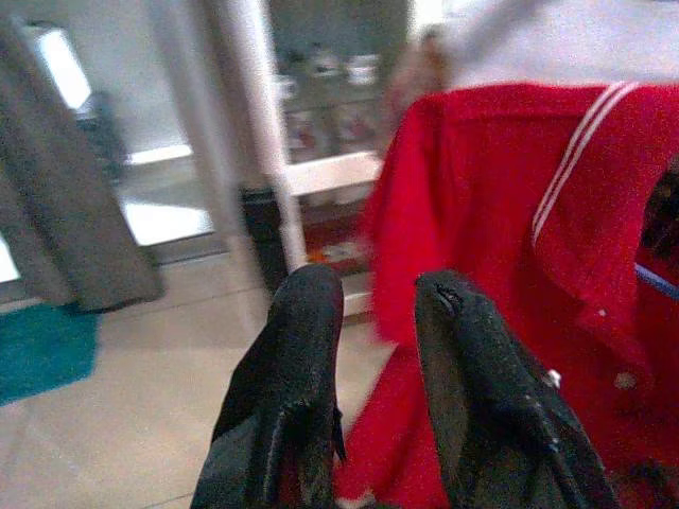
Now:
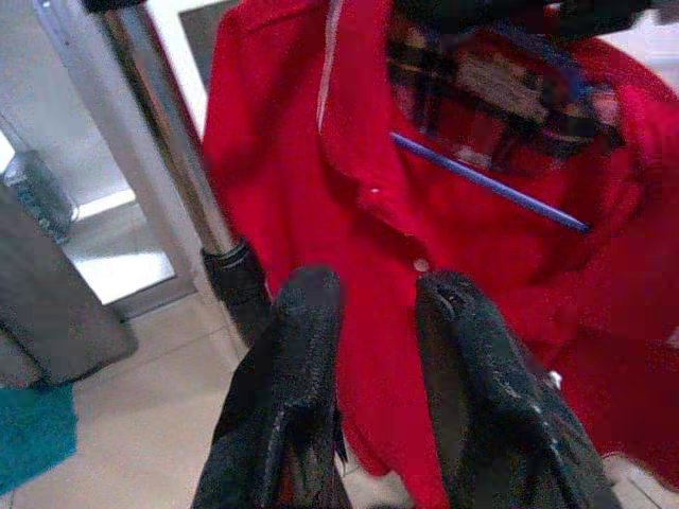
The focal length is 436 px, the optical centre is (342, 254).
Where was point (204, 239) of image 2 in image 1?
moved
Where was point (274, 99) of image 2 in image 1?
moved
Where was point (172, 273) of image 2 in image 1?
[210, 229]
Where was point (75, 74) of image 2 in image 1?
[155, 26]
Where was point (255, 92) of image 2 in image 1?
moved
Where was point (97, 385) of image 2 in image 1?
[122, 319]
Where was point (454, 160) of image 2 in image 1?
moved
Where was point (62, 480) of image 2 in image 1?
[76, 397]
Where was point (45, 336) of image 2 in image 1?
[84, 264]
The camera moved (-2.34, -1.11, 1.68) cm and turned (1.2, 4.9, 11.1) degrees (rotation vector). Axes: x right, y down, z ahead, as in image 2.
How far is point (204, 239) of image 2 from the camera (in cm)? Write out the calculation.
Match in image 1: it moved, so can't triangulate
Depth ≈ 18.6 cm
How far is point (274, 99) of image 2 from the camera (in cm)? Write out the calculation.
Match in image 1: it moved, so can't triangulate
Depth ≈ 28.1 cm
